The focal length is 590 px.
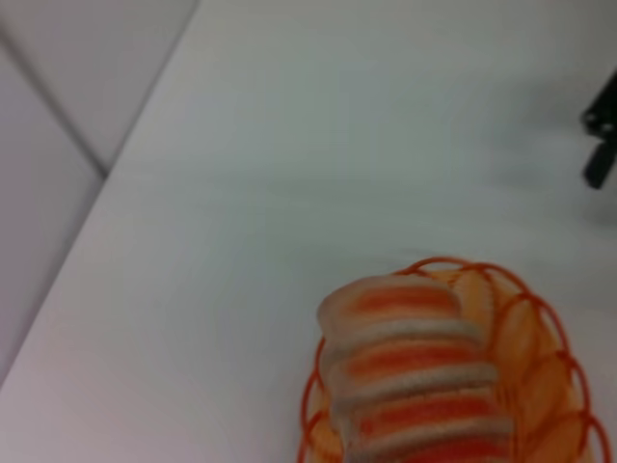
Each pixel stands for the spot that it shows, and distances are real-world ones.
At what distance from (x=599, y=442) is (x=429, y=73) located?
0.286 m

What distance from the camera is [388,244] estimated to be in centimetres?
38.6

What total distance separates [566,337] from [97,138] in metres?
0.342

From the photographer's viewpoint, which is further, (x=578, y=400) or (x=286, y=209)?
(x=286, y=209)

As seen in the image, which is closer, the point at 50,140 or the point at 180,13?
the point at 50,140

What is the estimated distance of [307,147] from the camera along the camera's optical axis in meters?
0.447

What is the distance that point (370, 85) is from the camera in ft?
1.533

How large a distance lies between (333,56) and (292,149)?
0.335 feet

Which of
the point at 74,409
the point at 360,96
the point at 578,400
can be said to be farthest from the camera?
the point at 360,96

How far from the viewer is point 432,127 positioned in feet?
1.413

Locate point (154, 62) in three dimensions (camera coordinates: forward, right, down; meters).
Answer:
(0.494, -0.123, -0.144)

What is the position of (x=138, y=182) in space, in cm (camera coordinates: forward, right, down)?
(46.4, -12.9, -4.1)

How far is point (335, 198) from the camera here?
0.416m

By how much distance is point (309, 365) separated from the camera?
1.162 ft

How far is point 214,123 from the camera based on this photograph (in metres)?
0.482

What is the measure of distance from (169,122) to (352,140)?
0.160 m

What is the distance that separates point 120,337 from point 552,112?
0.335m

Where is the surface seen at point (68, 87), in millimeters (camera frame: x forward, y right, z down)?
(401, -158, -99)

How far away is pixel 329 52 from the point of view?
49.9 centimetres

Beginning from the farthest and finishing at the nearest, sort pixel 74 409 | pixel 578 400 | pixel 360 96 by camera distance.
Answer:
pixel 360 96 → pixel 74 409 → pixel 578 400

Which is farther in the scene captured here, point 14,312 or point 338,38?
point 338,38

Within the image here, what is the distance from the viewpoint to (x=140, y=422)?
0.359 meters

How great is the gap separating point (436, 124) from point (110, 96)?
0.243 metres
